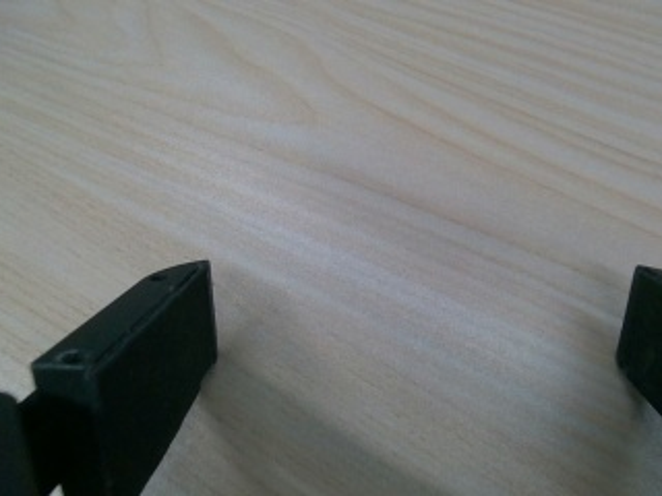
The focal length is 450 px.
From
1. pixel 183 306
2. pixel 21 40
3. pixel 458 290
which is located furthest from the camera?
pixel 21 40

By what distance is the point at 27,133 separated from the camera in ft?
0.450

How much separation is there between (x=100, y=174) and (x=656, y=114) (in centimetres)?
15.9

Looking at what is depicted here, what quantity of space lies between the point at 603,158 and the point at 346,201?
0.072 meters

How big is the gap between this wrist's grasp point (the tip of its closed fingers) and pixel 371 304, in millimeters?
14

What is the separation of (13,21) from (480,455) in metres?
0.196

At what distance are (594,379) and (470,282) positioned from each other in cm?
3.3

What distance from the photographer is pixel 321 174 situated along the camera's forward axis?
0.122m

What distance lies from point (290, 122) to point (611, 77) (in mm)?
99

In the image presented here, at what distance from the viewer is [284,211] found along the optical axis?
0.117m

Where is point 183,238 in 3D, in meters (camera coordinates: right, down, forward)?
(-0.037, -0.002, 0.116)

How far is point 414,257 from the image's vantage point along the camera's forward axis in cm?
10.8

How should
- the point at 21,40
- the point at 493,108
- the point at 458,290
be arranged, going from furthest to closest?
1. the point at 21,40
2. the point at 493,108
3. the point at 458,290

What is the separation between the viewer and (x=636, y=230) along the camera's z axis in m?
0.106

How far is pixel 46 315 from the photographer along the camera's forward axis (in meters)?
0.110

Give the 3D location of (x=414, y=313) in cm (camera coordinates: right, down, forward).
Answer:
(1.9, 1.5, 10.2)

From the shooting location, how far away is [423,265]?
10.7 cm

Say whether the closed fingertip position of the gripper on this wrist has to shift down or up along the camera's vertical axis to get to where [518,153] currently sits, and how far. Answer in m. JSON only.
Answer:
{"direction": "up", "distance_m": 0.033}

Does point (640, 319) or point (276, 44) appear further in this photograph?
point (276, 44)

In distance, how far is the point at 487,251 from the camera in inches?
4.23

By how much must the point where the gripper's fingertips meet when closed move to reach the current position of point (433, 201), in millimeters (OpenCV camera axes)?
(8, -19, 4)

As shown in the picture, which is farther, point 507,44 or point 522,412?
point 507,44

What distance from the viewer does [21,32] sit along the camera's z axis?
0.522 feet

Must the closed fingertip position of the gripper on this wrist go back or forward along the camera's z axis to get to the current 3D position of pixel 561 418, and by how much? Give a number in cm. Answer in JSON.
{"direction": "back", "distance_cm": 2.3}

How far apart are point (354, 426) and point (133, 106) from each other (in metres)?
0.112

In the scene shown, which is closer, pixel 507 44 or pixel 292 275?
pixel 292 275

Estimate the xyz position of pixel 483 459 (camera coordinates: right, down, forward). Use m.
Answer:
(0.030, 0.042, 0.086)
